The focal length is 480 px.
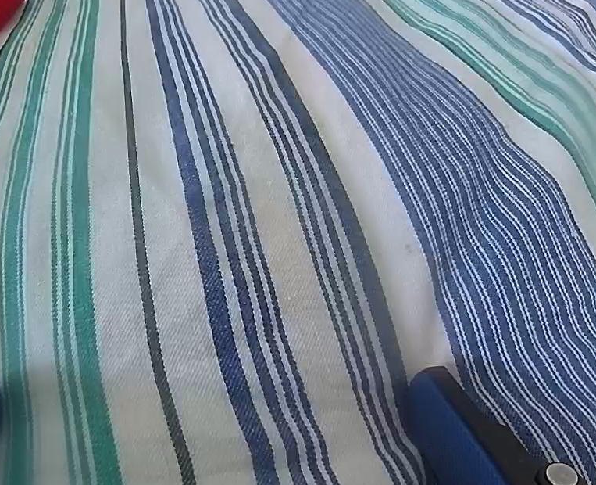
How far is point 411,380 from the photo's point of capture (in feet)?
0.319

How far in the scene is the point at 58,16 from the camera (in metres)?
0.207

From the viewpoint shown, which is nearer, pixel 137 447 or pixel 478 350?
pixel 137 447

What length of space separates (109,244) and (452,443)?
8.5 cm

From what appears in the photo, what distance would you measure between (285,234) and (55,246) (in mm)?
55

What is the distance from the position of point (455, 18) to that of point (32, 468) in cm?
24.8

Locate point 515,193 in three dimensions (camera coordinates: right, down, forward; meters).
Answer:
(0.065, -0.014, 0.132)

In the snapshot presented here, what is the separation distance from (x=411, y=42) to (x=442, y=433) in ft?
0.547

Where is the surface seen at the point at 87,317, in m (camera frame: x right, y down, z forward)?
(-0.043, 0.016, 0.093)

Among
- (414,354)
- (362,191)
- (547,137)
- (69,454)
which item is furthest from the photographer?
(547,137)

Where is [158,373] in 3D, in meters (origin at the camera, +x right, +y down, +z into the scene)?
(-0.026, 0.025, 0.088)

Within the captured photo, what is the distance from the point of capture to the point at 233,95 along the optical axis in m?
0.154

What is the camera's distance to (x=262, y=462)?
8.2 centimetres

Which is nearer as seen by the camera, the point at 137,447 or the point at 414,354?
the point at 137,447

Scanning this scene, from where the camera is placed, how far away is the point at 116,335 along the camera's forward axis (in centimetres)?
9.2

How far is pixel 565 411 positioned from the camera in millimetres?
91

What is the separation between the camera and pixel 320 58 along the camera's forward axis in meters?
0.178

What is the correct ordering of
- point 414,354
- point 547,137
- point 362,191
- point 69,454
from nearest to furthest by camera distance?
point 69,454 → point 414,354 → point 362,191 → point 547,137

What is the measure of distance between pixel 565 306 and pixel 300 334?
6.8 centimetres

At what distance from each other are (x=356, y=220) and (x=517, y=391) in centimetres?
5.6

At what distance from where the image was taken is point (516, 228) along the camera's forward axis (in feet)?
0.406

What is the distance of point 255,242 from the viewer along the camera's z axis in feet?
0.364

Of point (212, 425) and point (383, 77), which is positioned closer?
point (212, 425)
